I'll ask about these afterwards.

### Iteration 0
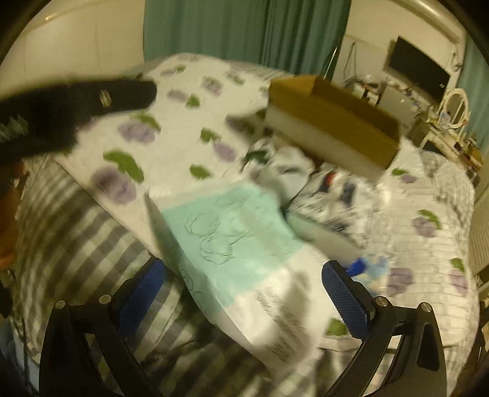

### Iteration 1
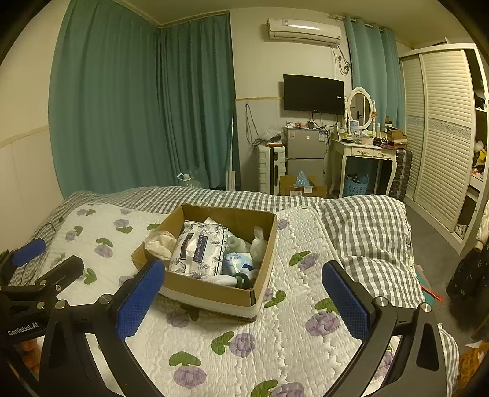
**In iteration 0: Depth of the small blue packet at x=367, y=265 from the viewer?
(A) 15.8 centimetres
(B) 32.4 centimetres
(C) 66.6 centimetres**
(A)

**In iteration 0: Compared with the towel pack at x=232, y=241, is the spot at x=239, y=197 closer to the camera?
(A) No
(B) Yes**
(A)

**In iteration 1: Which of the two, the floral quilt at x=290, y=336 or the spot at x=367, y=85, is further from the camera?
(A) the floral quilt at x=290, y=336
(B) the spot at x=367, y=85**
(B)

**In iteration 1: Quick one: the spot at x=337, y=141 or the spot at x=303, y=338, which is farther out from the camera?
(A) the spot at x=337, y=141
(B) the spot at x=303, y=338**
(A)

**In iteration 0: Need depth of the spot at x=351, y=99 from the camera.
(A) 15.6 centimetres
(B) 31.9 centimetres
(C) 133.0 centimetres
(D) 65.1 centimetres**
(B)

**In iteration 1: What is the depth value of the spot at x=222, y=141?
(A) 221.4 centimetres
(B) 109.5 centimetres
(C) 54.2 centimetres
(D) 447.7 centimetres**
(A)

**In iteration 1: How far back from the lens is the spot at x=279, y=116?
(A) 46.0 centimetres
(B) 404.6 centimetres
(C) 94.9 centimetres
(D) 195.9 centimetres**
(D)

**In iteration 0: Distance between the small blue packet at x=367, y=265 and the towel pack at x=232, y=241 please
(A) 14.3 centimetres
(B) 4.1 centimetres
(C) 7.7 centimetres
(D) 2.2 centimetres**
(A)

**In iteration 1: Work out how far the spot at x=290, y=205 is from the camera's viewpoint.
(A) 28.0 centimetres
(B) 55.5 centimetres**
(B)

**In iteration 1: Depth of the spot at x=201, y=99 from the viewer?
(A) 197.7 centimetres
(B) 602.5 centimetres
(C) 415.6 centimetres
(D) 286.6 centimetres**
(A)

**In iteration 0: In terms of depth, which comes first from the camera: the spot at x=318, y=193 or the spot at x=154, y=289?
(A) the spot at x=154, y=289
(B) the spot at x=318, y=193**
(A)

